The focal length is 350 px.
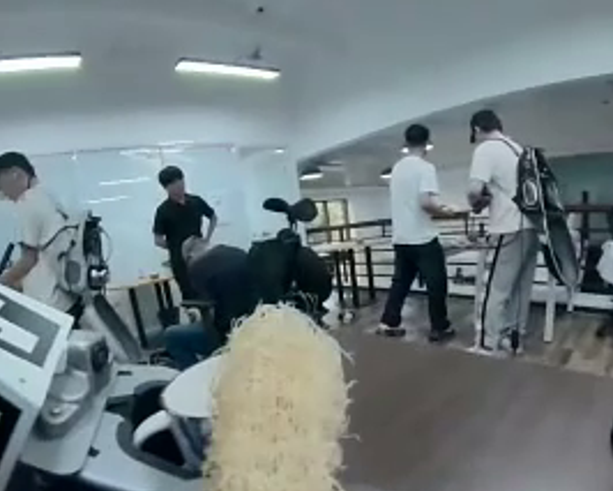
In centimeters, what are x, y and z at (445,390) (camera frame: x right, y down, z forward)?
(22.8, 22.6, 50.4)

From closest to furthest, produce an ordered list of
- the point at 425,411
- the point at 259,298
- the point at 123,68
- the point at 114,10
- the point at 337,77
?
the point at 425,411, the point at 259,298, the point at 114,10, the point at 123,68, the point at 337,77

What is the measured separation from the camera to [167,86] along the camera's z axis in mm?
4386

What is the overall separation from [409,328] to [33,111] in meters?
4.729

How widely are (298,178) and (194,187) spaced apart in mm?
1743

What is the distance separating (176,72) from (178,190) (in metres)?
2.570

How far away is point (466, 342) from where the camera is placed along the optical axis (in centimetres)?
241.9

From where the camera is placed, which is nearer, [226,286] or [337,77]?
[226,286]

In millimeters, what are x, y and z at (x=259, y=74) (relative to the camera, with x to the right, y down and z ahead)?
(-531, -2018, 3976)

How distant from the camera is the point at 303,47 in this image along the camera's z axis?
4801mm

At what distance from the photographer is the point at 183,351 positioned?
1985 mm

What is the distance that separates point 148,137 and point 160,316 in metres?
2.314

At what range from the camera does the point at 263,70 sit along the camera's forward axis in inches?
153.18

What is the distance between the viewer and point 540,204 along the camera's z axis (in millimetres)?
1944

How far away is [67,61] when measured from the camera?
2.696 metres

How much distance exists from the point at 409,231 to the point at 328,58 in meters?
3.403

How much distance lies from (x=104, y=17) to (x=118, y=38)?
422 mm

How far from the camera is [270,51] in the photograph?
475.5 centimetres

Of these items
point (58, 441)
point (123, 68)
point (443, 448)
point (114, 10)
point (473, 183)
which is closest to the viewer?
point (58, 441)

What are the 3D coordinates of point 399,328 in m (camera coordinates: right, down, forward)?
(0.821, 0.705, 2.909)

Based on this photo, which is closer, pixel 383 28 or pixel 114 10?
pixel 114 10

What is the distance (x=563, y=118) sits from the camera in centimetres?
425.2

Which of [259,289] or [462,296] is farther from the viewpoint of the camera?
[462,296]
